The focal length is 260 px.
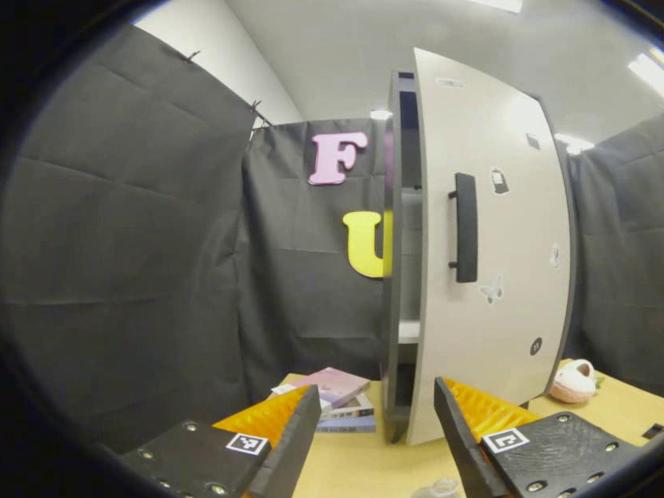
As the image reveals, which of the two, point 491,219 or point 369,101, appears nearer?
point 491,219

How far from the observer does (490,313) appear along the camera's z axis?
0.27 meters

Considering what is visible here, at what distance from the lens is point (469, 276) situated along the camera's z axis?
20.8 cm

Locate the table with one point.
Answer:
(355, 478)

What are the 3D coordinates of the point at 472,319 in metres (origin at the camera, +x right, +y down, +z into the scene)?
(0.165, 0.097, 0.257)

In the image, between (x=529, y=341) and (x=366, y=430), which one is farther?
(x=366, y=430)

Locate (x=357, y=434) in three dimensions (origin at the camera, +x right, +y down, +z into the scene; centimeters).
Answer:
(4.1, 53.3, 48.0)

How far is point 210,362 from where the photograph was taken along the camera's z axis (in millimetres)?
820

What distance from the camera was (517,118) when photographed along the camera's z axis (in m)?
0.31

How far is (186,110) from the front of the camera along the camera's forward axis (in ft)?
2.56

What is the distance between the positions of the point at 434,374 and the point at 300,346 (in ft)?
2.80

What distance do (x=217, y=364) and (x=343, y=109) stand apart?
3404 mm

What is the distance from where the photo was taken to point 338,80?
232.5cm

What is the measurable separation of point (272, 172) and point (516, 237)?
120.2 centimetres

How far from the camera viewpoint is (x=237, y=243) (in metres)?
1.11

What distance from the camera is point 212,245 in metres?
0.99

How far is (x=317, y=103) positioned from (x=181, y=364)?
3372 mm

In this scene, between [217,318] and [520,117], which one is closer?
[520,117]
